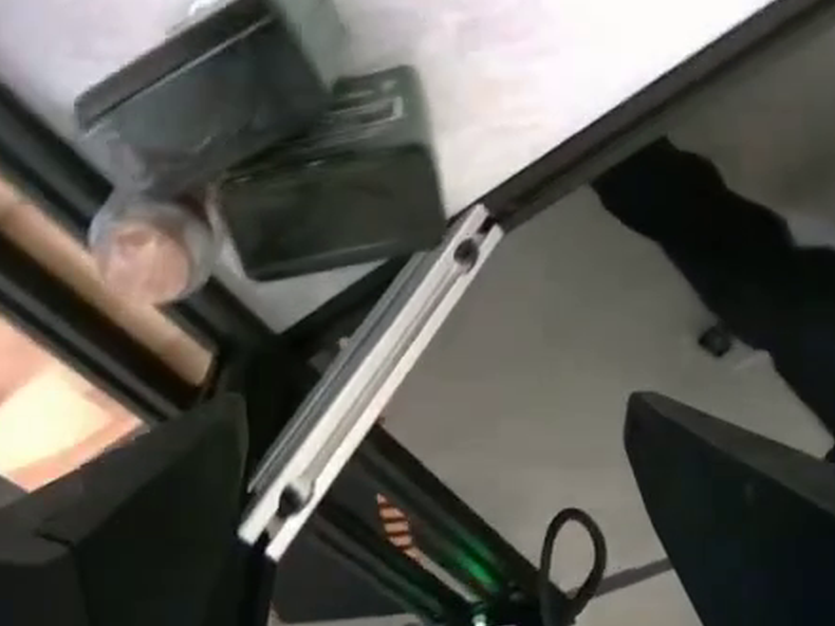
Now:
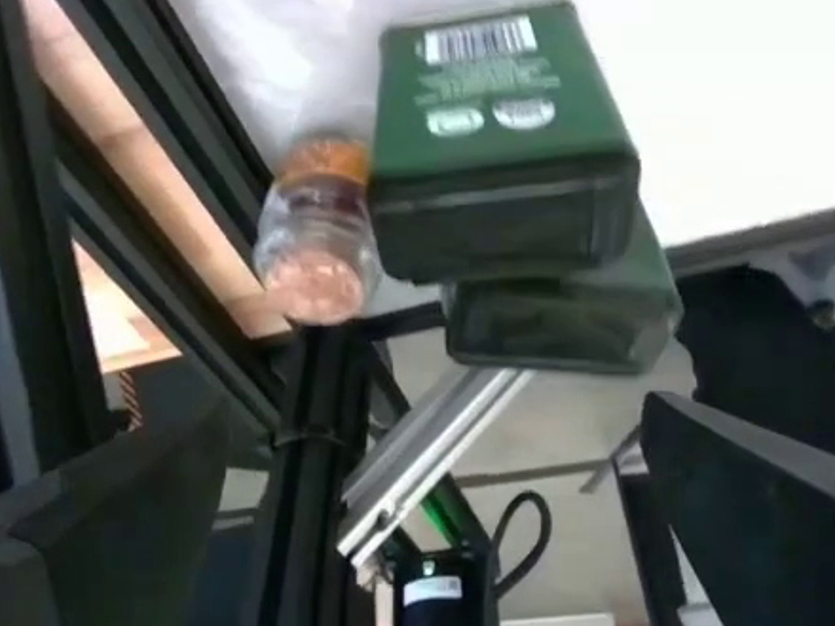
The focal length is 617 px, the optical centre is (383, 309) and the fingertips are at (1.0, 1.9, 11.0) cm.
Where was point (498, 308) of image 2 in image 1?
[255, 203]
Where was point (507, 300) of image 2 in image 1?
[263, 193]
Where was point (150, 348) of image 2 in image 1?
[114, 420]
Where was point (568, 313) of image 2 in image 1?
[328, 191]
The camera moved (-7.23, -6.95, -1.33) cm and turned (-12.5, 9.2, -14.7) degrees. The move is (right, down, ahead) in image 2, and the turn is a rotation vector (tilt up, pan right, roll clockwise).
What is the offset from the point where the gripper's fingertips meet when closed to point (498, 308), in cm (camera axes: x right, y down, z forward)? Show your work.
In image 1: (255, 203)
Lens distortion: small
With the camera's turn undone = (255, 203) rotated by (12.5, -9.2, 14.7) degrees = (189, 2)
Parallax in x = 189 − 498 = -309 px
Pixels from centre = 189 − 383 = -194 px
Depth = (focal length × move right − pixels from centre × move ahead) / parallax = (617 × (-7.23) − (-194) × (-1.33)) / (-309) = (-4460.91 − 258.02) / (-309) = -4718.93 / (-309) = 15.3 cm
Right of the camera = (x − centre x) × depth / focal length = (498 − 383) × 15.3 / 617 = 2.9 cm
Down from the camera = (y − centre y) × depth / focal length = (308 − 309) × 15.3 / 617 = 0.0 cm
Offset = (right, down, depth) − fingertips = (2.9, 0.0, 15.3) − (1.0, 1.9, 11.0) = (1.9, -1.9, 4.3) cm
Between the fingers? no
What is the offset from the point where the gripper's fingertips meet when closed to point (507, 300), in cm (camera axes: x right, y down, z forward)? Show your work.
In image 1: (263, 193)
Lens distortion: small
With the camera's turn undone = (263, 193) rotated by (12.5, -9.2, 14.7) degrees = (200, -7)
Parallax in x = 200 − 507 = -307 px
Pixels from centre = 200 − 383 = -183 px
Depth = (focal length × move right − pixels from centre × move ahead) / parallax = (617 × (-7.23) − (-183) × (-1.33)) / (-307) = (-4460.91 − 243.39) / (-307) = -4704.3 / (-307) = 15.3 cm
Right of the camera = (x − centre x) × depth / focal length = (507 − 383) × 15.3 / 617 = 3.1 cm
Down from the camera = (y − centre y) × depth / focal length = (300 − 309) × 15.3 / 617 = -0.2 cm
Offset = (right, down, depth) − fingertips = (3.1, -0.2, 15.3) − (1.0, 1.9, 11.0) = (2.1, -2.1, 4.3) cm
Between the fingers? no
